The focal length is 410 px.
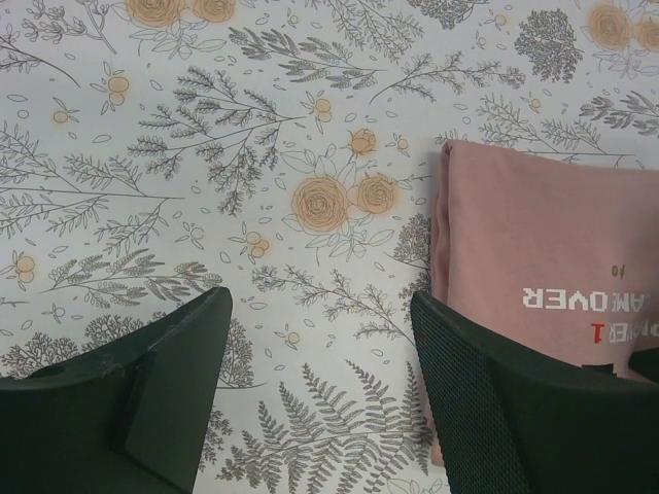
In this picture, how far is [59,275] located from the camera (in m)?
0.25

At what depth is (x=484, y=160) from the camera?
0.882ft

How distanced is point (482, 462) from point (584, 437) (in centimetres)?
3.5

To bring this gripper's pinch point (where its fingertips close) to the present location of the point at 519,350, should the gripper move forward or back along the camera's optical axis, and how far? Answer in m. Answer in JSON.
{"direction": "back", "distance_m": 0.060}

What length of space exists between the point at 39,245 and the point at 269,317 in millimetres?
151

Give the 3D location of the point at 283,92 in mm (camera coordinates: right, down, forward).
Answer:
(-27, -112, 284)

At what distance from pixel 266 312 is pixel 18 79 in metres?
0.22

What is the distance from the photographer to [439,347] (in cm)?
11.3

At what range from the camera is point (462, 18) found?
0.31m

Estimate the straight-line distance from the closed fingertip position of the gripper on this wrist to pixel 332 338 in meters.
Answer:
0.13

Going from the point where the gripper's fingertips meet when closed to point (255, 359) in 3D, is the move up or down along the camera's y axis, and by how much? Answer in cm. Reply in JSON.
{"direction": "down", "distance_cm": 5.3}

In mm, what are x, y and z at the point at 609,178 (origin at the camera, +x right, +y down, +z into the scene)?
(202, -51, 280)

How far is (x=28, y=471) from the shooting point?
0.176 feet

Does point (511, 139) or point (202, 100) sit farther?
point (511, 139)

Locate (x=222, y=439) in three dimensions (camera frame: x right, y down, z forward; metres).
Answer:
(-0.063, 0.121, 0.257)

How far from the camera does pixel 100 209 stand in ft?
0.85

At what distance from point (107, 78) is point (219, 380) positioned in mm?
213

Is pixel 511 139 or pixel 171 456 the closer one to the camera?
pixel 171 456

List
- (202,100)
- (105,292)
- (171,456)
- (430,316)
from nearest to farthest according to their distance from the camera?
(171,456), (430,316), (105,292), (202,100)

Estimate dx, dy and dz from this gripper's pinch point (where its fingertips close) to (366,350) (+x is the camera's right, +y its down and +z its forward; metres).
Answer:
(0.032, 0.050, 0.127)

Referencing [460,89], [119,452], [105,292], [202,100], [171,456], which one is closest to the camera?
[119,452]

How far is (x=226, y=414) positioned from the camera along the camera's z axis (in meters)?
0.26

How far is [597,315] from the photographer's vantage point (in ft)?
0.86

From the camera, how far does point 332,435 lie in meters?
0.27

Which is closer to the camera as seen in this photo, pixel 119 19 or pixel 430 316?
pixel 430 316

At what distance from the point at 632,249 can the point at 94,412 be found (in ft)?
1.09
